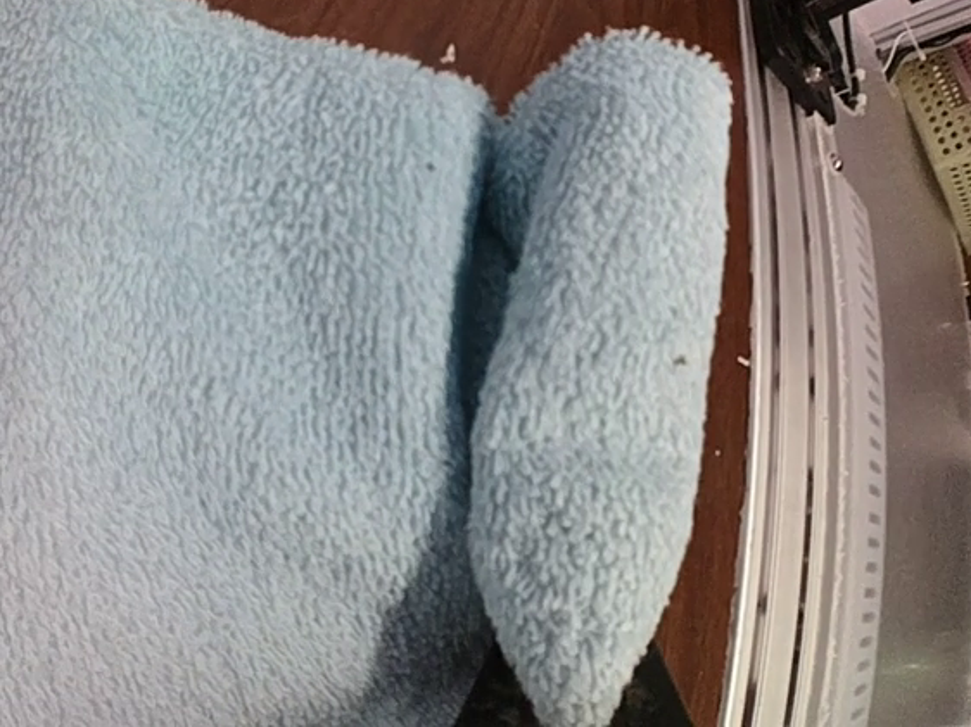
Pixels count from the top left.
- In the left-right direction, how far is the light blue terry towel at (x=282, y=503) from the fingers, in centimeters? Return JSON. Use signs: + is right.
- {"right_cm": -3.6}
